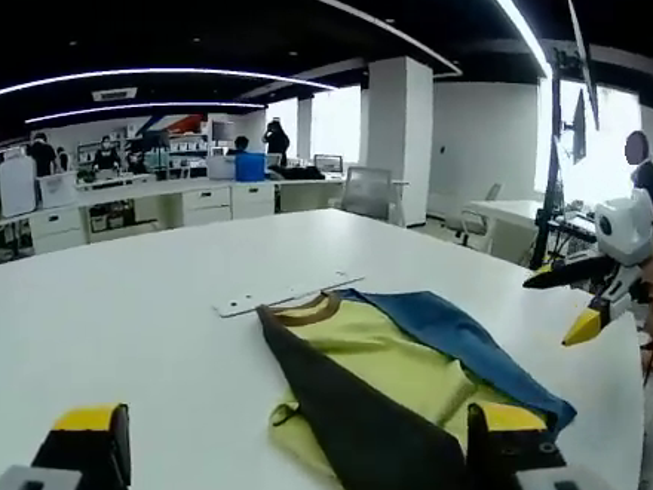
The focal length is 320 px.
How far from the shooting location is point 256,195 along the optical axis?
2.437m

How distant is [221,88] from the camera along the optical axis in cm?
577.3

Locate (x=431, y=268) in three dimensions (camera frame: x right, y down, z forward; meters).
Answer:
(0.241, 0.049, 0.690)

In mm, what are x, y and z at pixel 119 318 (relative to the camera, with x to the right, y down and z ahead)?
(-313, 106, 391)

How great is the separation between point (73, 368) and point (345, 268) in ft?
1.728

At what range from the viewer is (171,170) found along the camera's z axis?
4.782 m

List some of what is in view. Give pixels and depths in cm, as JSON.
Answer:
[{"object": "white table", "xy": [28, 343], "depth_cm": 28.1}]

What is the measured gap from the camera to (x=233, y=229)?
3.084 ft

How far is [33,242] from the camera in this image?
134.0cm

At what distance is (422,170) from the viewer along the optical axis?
4.356m

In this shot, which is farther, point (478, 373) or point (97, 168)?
point (97, 168)

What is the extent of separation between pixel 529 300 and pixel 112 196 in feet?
8.136

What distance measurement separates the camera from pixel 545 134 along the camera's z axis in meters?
3.577

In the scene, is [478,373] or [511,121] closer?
[478,373]

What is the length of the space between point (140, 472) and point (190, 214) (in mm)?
2159

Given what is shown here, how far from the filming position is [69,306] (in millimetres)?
400

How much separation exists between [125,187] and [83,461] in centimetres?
297.1

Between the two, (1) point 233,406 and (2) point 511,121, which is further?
(2) point 511,121
